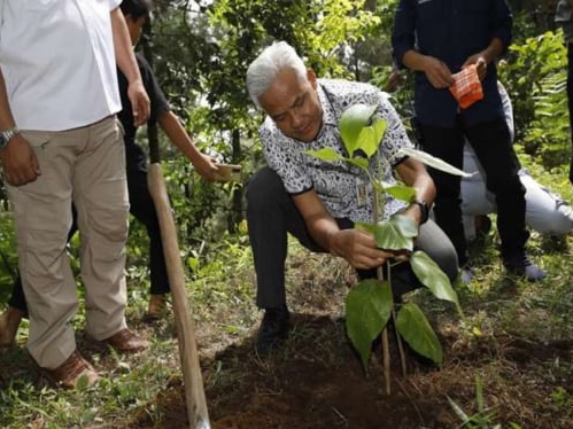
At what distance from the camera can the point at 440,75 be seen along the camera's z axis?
3100 mm

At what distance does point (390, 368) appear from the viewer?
243cm

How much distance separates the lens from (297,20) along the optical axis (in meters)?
4.97

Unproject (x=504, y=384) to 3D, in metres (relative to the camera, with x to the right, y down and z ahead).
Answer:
(0.64, 0.50, 2.22)

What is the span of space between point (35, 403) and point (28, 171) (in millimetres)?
792

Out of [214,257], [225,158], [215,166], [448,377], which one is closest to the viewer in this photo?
[448,377]

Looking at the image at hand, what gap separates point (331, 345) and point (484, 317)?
61 centimetres

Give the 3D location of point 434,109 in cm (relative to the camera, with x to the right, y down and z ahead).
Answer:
(63, -45, 321)

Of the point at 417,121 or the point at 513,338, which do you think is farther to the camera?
the point at 417,121

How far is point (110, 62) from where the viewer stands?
2.67m

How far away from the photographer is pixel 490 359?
2375 millimetres

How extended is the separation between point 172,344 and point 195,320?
0.78 ft

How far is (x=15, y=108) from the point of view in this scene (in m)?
2.47

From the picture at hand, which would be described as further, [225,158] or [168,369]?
[225,158]

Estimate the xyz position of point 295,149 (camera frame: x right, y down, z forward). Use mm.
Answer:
(32, -226, 2620)

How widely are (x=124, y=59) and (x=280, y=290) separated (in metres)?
1.09

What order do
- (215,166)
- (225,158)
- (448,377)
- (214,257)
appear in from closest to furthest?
(448,377) → (215,166) → (214,257) → (225,158)

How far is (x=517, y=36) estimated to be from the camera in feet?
23.8

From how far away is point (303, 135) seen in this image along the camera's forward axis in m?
2.48

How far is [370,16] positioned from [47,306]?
130 inches

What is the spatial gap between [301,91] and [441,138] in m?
1.05

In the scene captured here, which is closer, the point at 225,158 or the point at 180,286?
the point at 180,286

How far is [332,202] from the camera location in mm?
2767
